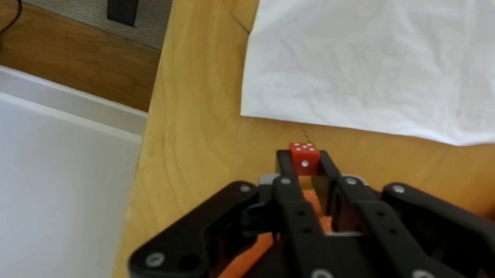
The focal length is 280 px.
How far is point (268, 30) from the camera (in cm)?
16.8
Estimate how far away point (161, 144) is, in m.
0.20
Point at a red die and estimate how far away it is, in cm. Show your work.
Position in the image: (304, 153)
Endpoints: (292, 159), (319, 159)
Size in the image = 319 − 292 = 27 px
Actual size ≈ 1.5 cm
Depth = focal length × actual size / size in the image = 280 × 1.5 / 27 = 15.6 cm
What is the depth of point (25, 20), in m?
0.89
